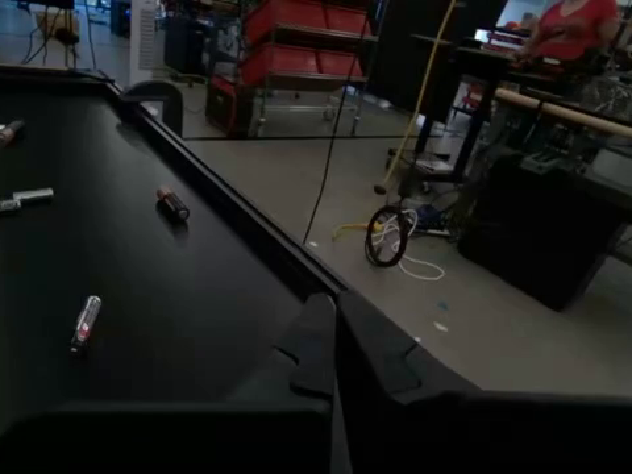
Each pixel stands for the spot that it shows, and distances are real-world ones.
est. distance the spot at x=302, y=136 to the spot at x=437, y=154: 4.0 ft.
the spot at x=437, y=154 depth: 12.2 ft.
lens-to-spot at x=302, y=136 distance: 12.9 ft.
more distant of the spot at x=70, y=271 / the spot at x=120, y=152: The spot at x=120, y=152.
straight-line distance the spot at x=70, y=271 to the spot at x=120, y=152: 0.8 ft.
